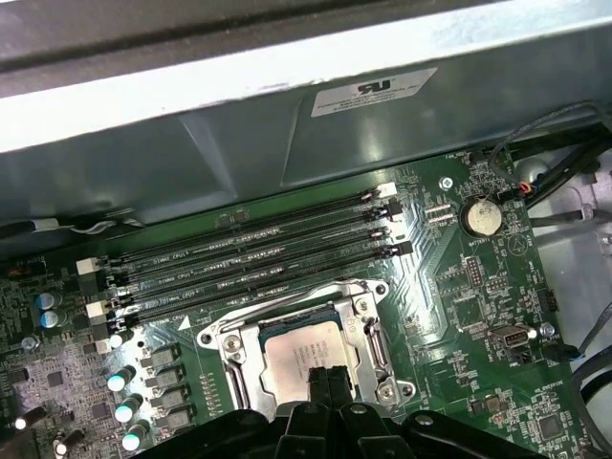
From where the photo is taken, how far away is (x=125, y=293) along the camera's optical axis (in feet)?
0.614

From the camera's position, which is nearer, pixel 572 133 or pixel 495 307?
pixel 495 307

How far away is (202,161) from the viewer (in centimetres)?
11.9

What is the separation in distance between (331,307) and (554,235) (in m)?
0.154

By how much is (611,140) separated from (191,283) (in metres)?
0.257

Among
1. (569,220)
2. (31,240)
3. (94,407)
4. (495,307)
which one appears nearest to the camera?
(31,240)

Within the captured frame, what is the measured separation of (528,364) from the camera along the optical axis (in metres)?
0.213

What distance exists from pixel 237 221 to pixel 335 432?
12.1 centimetres

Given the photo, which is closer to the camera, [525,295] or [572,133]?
[525,295]

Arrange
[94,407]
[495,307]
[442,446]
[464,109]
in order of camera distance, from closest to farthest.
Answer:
1. [442,446]
2. [464,109]
3. [94,407]
4. [495,307]

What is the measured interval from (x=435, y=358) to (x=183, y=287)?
0.141 metres

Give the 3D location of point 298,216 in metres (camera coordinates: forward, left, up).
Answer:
(0.201, 0.003, 0.010)

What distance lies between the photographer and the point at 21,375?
0.184 metres

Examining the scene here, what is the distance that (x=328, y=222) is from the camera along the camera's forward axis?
203mm

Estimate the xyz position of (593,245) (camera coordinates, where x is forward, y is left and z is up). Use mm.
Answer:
(237, -183, -7)

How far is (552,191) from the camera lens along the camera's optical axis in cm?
22.9

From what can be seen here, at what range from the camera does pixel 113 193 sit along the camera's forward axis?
13.4cm

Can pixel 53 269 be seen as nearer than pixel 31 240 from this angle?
No

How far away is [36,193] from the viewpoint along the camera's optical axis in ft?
0.379

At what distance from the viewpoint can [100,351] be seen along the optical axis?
0.187m

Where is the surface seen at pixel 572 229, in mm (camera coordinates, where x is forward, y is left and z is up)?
(237, -169, 3)

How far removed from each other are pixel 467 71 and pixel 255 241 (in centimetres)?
12.9

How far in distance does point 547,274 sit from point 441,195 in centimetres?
8.9
